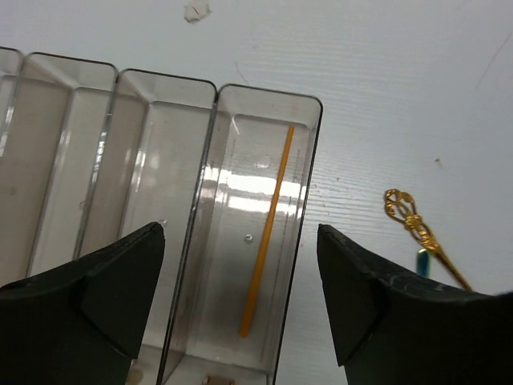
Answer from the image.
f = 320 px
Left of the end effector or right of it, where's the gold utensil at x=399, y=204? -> right
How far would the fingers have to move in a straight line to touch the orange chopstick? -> roughly 6.1 in
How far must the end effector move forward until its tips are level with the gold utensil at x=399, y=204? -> roughly 3.4 in
